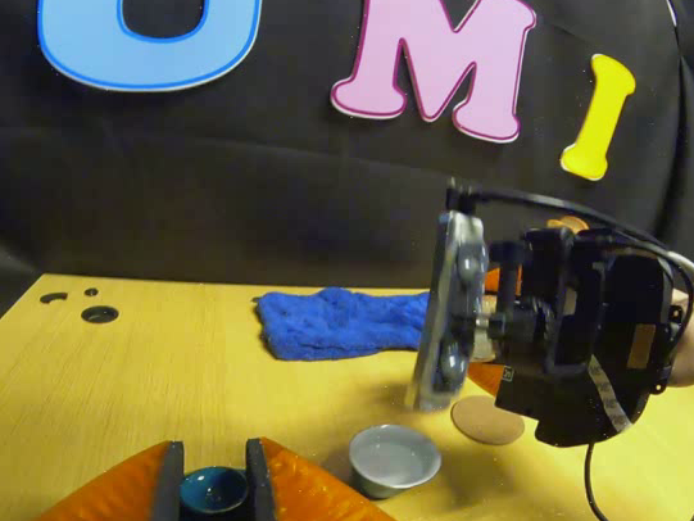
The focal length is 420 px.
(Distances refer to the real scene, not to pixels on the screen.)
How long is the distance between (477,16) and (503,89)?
0.475ft

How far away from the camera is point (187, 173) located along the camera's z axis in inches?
21.27

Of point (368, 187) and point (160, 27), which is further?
point (368, 187)

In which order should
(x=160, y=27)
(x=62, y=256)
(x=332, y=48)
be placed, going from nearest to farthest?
(x=160, y=27)
(x=332, y=48)
(x=62, y=256)

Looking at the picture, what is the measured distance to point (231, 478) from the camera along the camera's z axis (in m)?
0.117

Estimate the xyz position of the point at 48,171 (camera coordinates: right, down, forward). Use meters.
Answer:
(-0.407, -0.148, 0.457)

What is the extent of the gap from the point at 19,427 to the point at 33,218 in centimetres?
38.4

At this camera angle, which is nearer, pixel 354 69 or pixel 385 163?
pixel 354 69

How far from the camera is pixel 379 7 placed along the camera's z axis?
0.482 m

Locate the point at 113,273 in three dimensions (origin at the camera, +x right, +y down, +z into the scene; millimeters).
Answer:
(-388, 27, 617)

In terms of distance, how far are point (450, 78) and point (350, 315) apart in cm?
43.8

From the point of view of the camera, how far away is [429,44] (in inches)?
21.09

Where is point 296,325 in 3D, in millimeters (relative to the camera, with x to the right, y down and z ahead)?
(-65, 99, 551)

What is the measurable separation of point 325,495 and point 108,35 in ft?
1.808

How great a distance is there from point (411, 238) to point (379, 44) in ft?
1.218

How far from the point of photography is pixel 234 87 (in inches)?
19.26

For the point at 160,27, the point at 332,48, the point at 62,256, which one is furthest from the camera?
the point at 62,256

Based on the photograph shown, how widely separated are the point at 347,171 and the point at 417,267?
0.270 metres

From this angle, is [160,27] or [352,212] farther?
[352,212]

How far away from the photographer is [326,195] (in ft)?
2.080

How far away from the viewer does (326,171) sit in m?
0.608

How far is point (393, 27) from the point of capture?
50.6cm

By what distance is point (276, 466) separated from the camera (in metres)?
0.117
